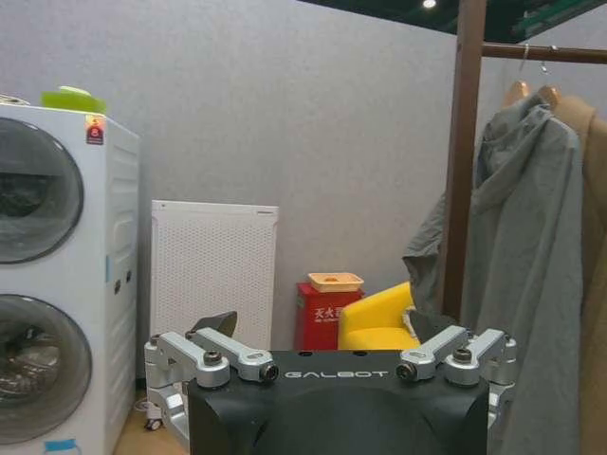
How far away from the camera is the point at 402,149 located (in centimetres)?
232.2

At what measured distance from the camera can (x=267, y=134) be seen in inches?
81.70

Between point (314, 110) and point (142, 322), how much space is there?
4.793 ft

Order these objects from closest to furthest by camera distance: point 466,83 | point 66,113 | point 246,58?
1. point 466,83
2. point 66,113
3. point 246,58

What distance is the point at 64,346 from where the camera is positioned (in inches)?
49.04

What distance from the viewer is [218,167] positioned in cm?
201.8

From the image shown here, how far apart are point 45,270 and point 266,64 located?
57.76 inches

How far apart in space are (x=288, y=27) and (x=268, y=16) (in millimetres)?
120

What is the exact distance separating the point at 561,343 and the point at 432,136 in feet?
7.144

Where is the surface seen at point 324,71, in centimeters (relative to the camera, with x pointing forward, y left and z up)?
(212.7, -11.3, 92.4)

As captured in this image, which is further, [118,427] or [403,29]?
[403,29]

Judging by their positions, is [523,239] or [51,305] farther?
[51,305]

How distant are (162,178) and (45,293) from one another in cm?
85.9

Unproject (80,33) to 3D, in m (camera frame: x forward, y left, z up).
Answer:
(1.762, 1.071, 0.952)

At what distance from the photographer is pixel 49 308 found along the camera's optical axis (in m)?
1.217

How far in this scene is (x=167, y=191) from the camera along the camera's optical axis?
1958 mm

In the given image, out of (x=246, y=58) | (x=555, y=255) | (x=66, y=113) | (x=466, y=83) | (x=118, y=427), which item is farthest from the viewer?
(x=246, y=58)

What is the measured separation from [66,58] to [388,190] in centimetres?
183.3

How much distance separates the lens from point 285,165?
2122mm

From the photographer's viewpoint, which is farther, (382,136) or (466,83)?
(382,136)

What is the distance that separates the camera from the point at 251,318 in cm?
174.4

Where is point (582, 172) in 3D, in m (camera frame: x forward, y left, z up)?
(0.437, -0.328, 0.072)

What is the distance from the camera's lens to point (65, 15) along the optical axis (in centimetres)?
173.5
